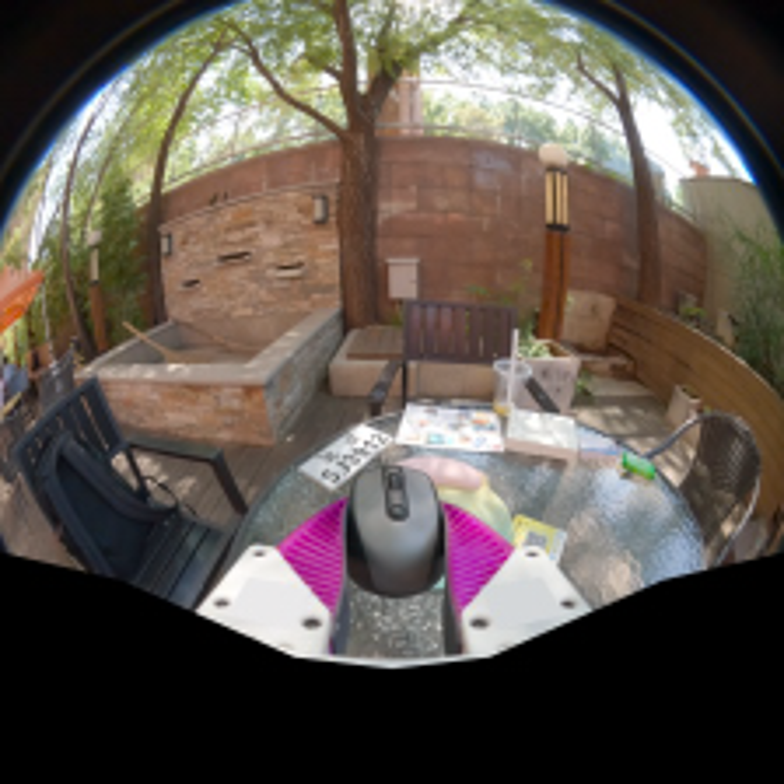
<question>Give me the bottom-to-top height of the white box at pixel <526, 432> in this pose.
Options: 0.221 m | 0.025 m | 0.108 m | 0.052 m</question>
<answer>0.025 m</answer>
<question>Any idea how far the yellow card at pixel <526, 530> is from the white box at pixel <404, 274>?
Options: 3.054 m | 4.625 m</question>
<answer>3.054 m</answer>
